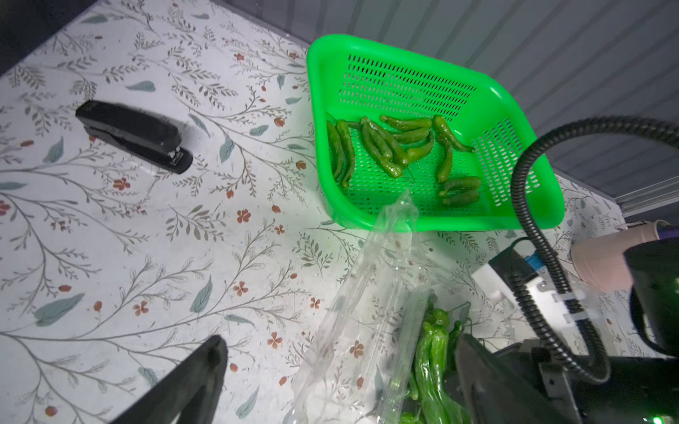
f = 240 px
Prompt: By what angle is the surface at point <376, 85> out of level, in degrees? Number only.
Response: 78

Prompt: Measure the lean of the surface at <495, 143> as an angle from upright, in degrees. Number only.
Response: 11

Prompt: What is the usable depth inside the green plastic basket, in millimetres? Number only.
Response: 92

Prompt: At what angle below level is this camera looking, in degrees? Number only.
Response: 60

